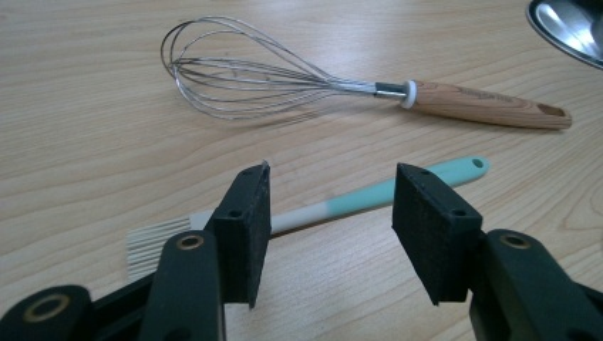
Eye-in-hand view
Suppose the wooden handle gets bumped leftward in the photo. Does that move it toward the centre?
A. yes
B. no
A

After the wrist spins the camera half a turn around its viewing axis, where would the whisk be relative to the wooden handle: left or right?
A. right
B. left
A

